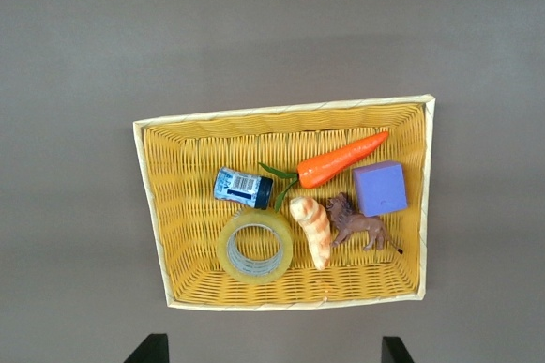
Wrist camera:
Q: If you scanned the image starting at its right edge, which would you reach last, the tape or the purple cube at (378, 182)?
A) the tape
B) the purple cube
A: A
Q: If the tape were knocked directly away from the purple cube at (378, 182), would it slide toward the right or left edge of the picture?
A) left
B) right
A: A
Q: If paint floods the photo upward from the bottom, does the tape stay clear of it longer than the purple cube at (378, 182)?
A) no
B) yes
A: A
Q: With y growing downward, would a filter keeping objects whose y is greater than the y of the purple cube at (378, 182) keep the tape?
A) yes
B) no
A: A
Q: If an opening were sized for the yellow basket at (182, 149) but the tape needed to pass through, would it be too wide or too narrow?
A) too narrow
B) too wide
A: B
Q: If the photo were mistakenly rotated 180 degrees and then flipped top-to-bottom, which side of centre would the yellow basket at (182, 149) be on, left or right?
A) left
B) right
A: B
